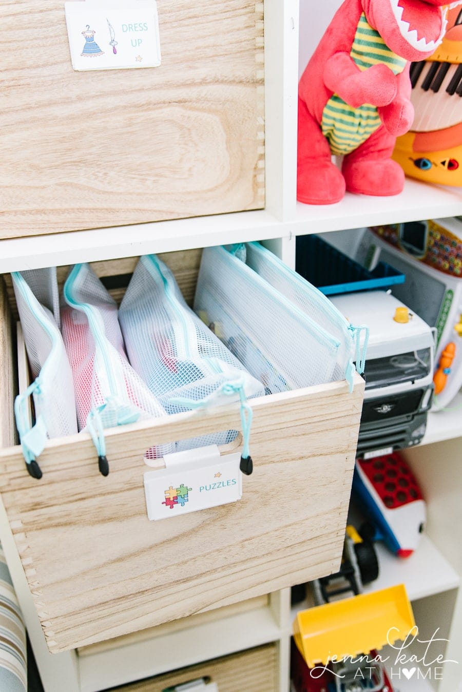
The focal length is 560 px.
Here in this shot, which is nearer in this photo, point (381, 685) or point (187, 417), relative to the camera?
point (187, 417)

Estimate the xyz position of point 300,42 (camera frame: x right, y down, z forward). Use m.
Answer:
(0.12, -0.54, 0.99)

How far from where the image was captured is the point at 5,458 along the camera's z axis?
45 centimetres

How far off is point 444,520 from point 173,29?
3.14 feet

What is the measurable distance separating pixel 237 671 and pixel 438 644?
0.42 m

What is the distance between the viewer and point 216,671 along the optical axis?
3.27 ft

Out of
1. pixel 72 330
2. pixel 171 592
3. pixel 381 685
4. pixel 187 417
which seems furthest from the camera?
pixel 381 685

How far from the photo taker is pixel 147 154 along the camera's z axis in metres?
0.67

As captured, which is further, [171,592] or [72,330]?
[72,330]

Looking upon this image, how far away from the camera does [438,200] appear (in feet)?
2.58

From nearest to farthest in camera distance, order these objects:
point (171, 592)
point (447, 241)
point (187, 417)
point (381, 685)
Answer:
point (187, 417) < point (171, 592) < point (447, 241) < point (381, 685)

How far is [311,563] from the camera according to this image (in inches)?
25.3

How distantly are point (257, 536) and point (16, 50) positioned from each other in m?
0.57

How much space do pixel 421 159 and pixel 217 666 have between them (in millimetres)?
929

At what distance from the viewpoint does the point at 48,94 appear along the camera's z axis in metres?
0.61

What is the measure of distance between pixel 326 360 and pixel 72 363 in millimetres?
306

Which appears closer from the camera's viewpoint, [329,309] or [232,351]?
[329,309]

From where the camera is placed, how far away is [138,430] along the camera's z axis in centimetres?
48

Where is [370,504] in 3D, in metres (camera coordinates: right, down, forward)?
(0.29, 0.33, 1.16)

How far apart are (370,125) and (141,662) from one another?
91 cm

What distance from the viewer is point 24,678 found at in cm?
74

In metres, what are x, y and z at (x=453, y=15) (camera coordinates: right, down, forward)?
(0.31, -0.47, 0.78)

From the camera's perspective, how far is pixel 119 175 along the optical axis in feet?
2.19
